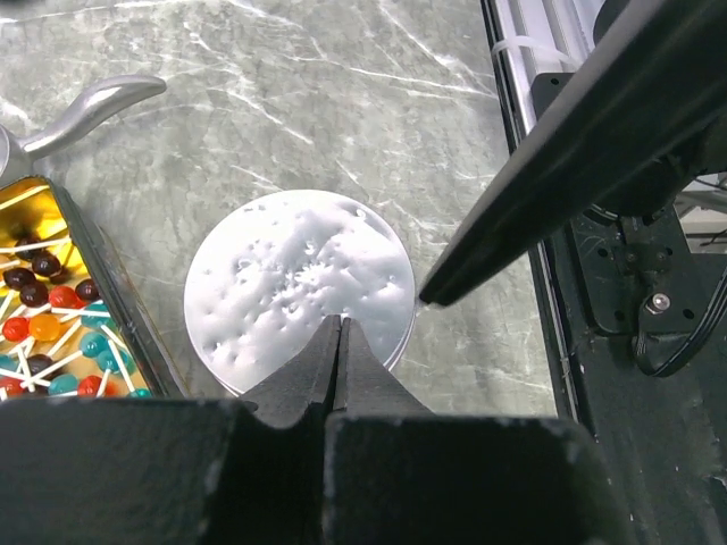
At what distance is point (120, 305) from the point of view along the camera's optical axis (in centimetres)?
21.6

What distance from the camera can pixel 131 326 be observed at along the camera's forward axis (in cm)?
21.2

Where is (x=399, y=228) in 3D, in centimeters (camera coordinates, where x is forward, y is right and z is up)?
(28.5, 2.4, 3.0)

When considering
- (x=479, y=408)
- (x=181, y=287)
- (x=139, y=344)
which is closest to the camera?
(x=139, y=344)

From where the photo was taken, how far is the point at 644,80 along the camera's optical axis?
0.119 feet

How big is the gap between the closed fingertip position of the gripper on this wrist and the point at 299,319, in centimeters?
1.8

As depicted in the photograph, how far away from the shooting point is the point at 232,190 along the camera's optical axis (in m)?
0.297

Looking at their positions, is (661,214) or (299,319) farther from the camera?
(661,214)

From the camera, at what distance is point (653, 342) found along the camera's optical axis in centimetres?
24.9

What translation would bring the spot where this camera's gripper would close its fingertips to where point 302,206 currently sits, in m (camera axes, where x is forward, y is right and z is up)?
(0.022, -0.017, 0.044)

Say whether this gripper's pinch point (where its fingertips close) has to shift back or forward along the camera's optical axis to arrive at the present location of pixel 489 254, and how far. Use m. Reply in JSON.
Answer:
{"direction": "back", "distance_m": 0.093}

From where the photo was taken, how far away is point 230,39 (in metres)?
0.358

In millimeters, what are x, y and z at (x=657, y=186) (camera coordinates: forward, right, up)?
(244, 164, 49)

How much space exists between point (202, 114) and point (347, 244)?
22.1 cm

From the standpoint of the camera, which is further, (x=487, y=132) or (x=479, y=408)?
(x=487, y=132)

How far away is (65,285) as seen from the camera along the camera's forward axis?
265mm

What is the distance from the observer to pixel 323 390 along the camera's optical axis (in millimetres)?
86

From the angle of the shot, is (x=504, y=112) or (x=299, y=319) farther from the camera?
(x=504, y=112)

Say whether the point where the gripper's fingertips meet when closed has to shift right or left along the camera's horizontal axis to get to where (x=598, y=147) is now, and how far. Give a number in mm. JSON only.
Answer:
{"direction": "right", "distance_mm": 28}

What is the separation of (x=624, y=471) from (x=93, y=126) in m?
0.366

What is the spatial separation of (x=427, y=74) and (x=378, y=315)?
0.831ft

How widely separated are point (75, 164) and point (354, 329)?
0.283 m

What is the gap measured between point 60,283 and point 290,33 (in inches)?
10.05

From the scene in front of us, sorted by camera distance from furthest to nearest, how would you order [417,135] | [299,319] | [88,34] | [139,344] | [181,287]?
[88,34]
[417,135]
[181,287]
[139,344]
[299,319]

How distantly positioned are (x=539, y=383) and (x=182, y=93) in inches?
12.54

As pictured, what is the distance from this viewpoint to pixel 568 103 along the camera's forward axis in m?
0.043

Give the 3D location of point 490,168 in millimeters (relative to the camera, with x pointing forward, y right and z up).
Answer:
(305, 88, 74)
